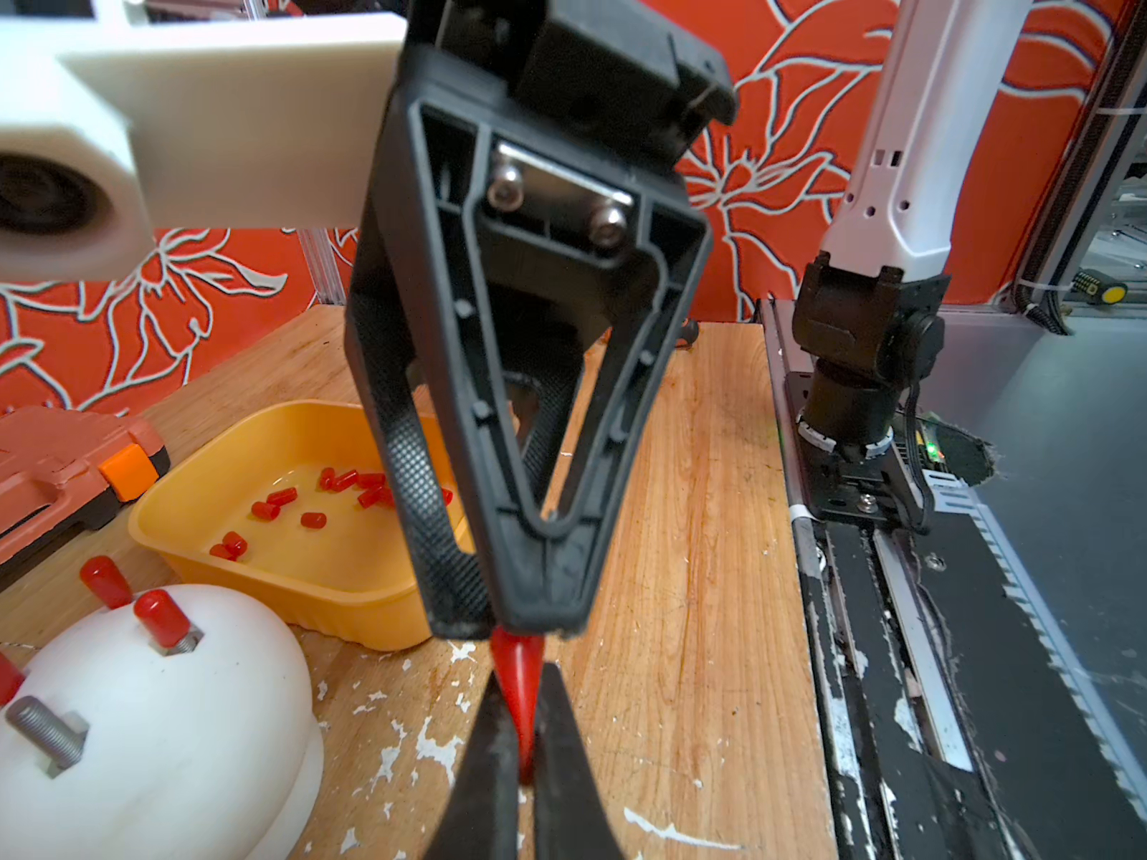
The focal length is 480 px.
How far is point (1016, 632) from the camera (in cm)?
27.6
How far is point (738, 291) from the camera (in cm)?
70.1
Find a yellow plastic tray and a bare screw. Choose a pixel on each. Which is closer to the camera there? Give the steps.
Yellow plastic tray: at (364, 610), depth ≈ 26.2 cm
Bare screw: at (29, 714), depth ≈ 14.9 cm
Compare the depths: 14.9 < 26.2
Closer to the camera: bare screw
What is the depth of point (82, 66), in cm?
8.6
